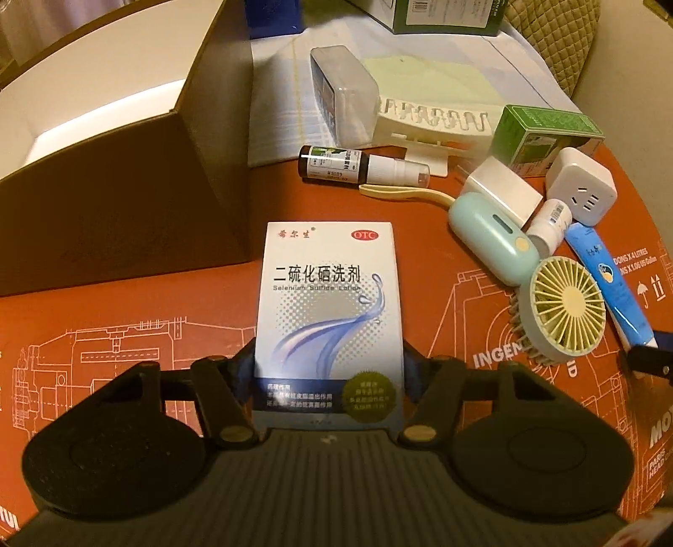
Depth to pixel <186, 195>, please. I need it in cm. 12.4 cm or so.
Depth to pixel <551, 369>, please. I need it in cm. 15.7 cm or so.
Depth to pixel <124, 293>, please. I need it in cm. 18.3 cm or so.
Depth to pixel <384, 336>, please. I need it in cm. 12.7 cm or so.
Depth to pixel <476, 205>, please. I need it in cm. 17.5 cm or so.
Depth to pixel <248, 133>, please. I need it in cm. 23.5 cm or so.
